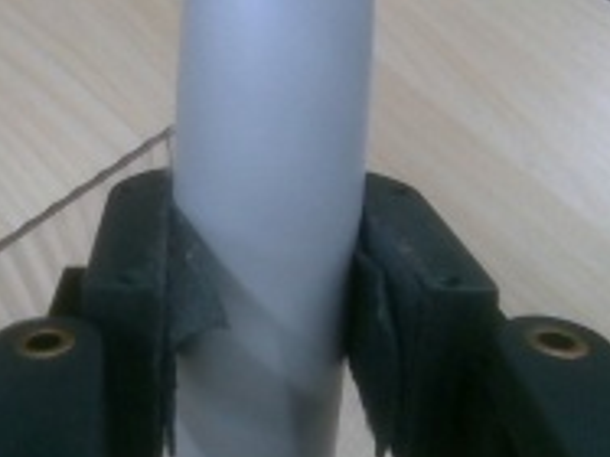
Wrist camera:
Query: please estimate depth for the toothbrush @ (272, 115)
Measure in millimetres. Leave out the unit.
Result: 81
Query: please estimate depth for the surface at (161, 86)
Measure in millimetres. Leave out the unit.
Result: 308
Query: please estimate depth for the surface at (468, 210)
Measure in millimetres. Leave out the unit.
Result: 294
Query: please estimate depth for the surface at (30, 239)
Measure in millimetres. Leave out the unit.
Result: 261
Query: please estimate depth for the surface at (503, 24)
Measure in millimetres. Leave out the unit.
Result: 354
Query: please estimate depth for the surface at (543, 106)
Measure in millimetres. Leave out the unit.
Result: 329
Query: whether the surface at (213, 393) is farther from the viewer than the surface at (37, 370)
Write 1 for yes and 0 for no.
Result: 1
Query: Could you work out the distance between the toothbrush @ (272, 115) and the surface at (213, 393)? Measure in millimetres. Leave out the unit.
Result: 37
